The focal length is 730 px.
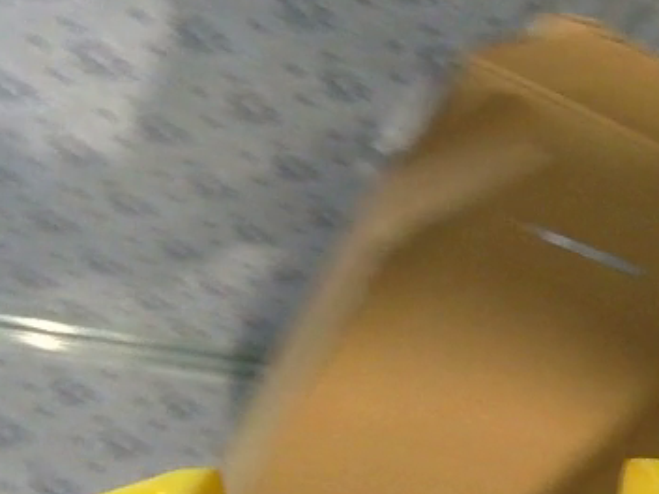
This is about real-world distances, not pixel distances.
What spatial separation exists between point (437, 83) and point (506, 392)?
1.399 ft

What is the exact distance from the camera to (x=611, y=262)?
0.745ft

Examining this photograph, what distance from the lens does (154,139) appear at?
694 millimetres

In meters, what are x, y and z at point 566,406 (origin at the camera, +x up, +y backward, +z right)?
(-0.061, -0.270, 0.089)

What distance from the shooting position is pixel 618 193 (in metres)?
0.21

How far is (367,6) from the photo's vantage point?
57.6 centimetres

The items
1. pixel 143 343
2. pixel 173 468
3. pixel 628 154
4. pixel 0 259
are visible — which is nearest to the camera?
pixel 628 154

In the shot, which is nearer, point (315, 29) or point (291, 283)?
point (315, 29)

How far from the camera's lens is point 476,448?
283 millimetres

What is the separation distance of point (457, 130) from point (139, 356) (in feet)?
2.78

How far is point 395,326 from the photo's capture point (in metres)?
0.24

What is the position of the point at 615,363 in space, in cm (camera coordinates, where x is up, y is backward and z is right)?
(-4.2, -25.6, 10.3)

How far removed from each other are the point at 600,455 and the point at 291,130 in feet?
1.53

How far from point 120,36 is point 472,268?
0.46 meters

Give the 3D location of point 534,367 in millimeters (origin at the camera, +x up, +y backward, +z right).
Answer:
(-43, -257, 74)

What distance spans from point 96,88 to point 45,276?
0.30 m

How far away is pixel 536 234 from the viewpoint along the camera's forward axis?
22.1 centimetres

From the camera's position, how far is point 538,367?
25.7 cm

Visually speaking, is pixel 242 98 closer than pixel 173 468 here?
Yes

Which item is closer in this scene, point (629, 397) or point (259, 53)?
point (629, 397)

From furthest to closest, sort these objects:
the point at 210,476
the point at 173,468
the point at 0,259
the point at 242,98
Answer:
the point at 173,468 → the point at 0,259 → the point at 242,98 → the point at 210,476

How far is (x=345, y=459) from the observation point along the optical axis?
0.28 m

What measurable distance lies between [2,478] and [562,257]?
2.578 feet
